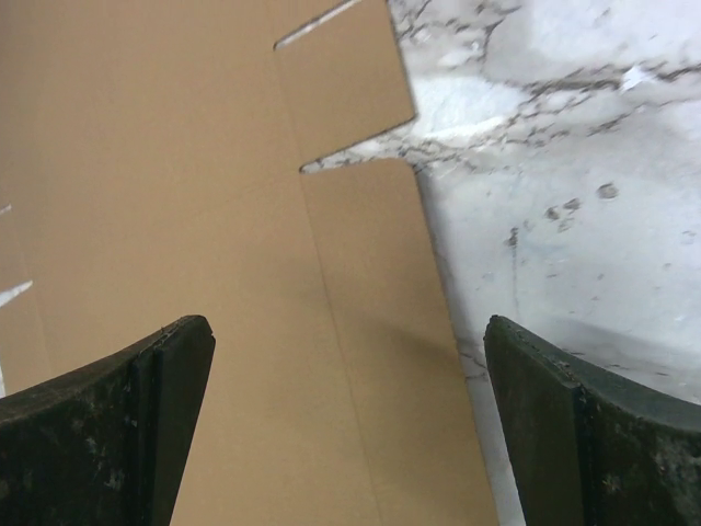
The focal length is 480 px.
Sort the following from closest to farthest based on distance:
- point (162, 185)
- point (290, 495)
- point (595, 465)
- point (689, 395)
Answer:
point (595, 465) < point (689, 395) < point (290, 495) < point (162, 185)

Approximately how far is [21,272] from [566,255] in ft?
1.212

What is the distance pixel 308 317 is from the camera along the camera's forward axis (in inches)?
8.99

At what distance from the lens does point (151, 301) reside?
284mm

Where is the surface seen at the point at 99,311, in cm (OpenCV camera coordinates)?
(-16.3, 3.2, 31.0)

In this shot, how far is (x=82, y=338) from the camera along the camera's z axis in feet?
1.054

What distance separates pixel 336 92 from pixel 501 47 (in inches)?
2.79

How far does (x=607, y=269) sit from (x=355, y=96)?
121 millimetres

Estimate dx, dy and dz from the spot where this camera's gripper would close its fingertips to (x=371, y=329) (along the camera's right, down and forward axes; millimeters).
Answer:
(11, 10, 63)

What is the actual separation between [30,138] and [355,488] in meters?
0.312

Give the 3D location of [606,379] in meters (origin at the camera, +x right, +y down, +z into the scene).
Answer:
(0.050, 0.023, 0.090)

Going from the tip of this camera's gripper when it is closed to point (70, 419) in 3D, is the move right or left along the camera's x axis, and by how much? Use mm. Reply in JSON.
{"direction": "left", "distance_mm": 46}

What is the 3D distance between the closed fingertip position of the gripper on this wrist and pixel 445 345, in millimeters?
63

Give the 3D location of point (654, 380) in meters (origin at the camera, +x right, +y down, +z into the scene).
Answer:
(0.105, 0.041, 0.159)

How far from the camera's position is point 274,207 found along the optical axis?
0.231 meters

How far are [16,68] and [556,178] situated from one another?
1.167 feet

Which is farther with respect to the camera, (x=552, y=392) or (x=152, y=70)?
(x=152, y=70)

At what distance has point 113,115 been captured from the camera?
28.3 centimetres

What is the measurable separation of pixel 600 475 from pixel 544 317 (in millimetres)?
106

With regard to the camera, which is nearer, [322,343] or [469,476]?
[469,476]

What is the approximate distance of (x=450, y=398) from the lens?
0.196 meters

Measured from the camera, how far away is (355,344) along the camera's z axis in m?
0.217

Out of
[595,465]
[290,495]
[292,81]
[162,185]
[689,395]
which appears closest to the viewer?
[595,465]

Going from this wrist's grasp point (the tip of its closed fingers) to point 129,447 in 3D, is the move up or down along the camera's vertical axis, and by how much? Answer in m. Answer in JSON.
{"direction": "down", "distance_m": 0.019}

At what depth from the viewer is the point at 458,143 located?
0.604ft

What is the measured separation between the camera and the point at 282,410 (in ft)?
0.796

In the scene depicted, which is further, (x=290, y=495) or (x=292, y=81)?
(x=290, y=495)
